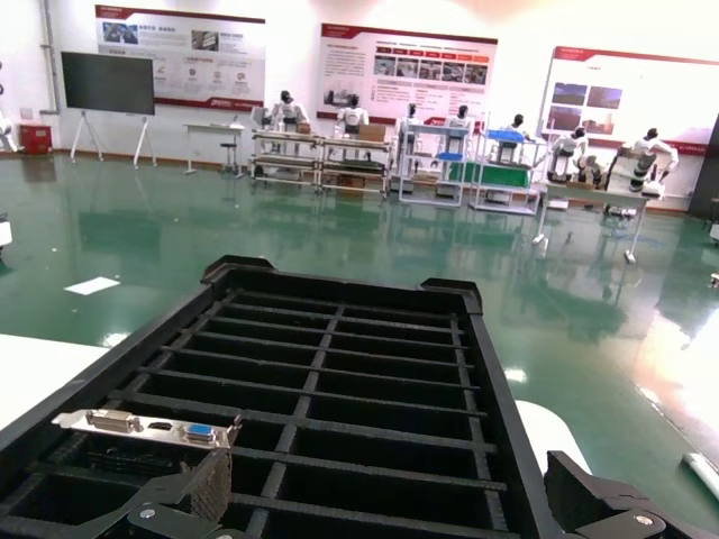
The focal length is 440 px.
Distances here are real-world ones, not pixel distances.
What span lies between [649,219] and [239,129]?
6202 millimetres

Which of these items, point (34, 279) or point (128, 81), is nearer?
point (34, 279)

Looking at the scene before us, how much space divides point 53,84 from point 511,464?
26.921 feet

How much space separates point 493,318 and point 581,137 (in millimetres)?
3470

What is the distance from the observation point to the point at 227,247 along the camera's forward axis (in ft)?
11.774

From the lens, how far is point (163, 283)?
9.248 feet

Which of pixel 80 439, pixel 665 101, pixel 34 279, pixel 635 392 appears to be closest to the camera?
pixel 80 439

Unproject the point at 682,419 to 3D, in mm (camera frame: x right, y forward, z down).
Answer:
(1489, 2020, 684)

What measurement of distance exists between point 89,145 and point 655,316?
7.534 metres

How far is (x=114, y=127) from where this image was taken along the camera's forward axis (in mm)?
6583

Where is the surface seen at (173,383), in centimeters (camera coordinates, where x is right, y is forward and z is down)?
(-16.5, 38.3, 9.7)

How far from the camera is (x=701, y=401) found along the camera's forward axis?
2.183 m

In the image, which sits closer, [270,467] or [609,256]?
[270,467]

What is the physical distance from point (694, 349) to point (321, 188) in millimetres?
4808

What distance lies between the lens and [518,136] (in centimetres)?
581.3

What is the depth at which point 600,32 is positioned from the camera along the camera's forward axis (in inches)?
225.26

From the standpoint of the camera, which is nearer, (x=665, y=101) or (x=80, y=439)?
(x=80, y=439)

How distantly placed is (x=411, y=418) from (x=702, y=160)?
24.427 feet

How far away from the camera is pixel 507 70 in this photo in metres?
5.970

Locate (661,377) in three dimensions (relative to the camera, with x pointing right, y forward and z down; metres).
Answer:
(1.630, 2.371, 0.576)

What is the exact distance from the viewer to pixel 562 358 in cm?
245.2

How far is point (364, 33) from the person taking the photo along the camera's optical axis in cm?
602.9

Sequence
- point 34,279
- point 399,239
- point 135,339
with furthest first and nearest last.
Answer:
point 399,239
point 34,279
point 135,339
